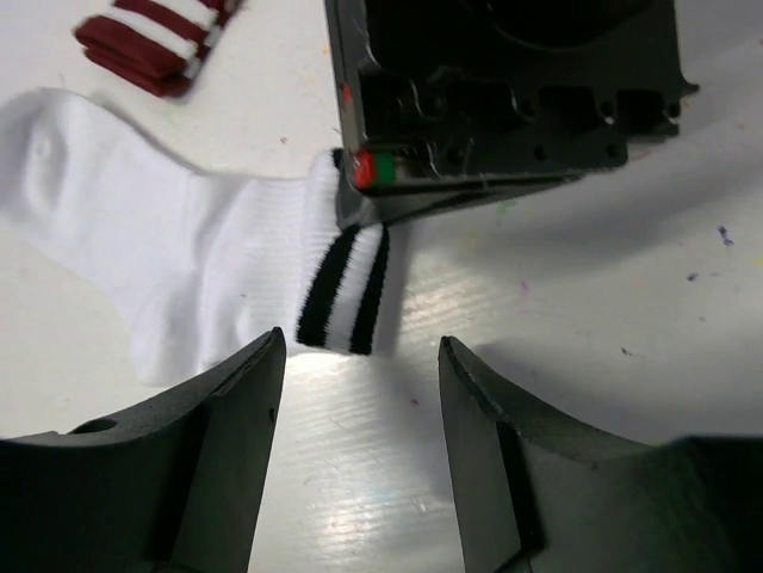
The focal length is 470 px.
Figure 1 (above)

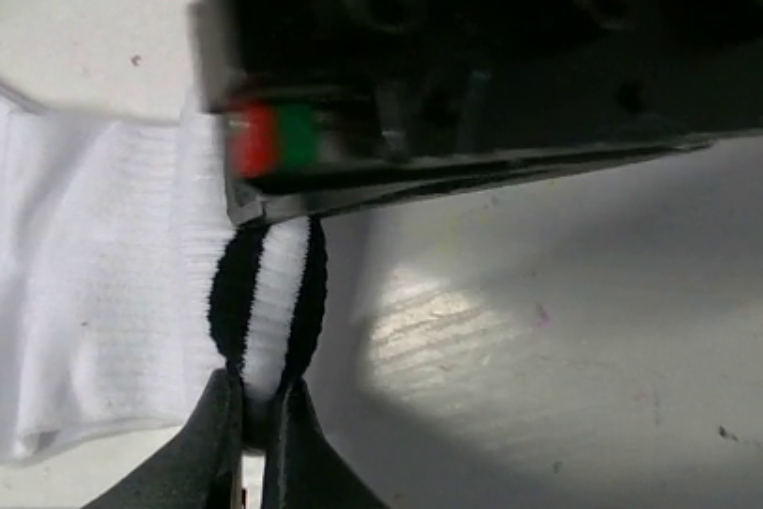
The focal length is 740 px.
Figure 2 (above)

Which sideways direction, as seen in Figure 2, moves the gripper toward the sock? Left.
